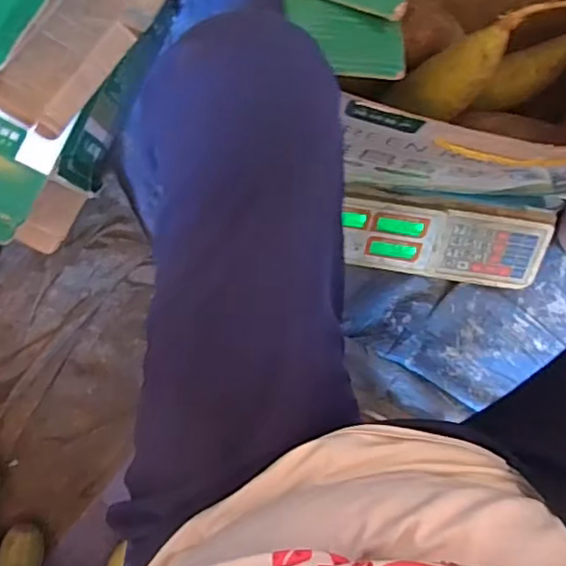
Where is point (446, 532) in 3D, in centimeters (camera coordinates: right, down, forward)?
(8.0, 12.4, 29.6)

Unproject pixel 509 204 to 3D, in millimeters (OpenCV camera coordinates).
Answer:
(263, -92, 697)

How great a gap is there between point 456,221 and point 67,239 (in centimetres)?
49.2

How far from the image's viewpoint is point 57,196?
2.449 ft

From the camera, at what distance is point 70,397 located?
2.416ft

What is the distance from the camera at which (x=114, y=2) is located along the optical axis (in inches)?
24.02

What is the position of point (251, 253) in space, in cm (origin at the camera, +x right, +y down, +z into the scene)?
(-1.8, -1.6, 31.4)

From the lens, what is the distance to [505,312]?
77.5cm

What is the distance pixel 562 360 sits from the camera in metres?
0.46

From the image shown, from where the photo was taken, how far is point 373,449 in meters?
0.36

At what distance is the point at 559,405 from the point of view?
0.45 meters

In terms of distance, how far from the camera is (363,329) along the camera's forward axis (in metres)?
0.76

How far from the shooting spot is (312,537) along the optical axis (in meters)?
0.31
